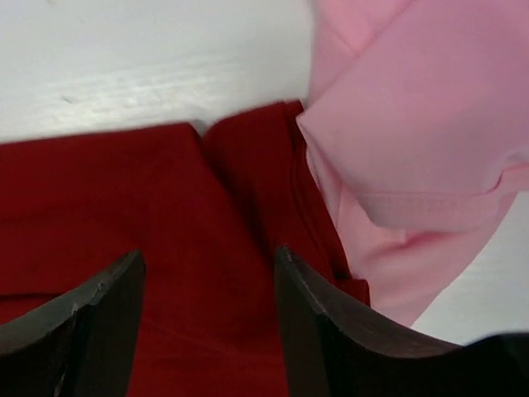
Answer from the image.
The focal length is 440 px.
The lateral correction needed for the light pink t-shirt @ (430,102) is to the right.
In this image, the depth of the light pink t-shirt @ (430,102) is roughly 0.184 m.
The estimated depth of the red shirt @ (111,194) from the camera is 0.231 m.
Centering the tool tip on the red shirt @ (111,194) calls for a sideways translation of 0.054 m left.
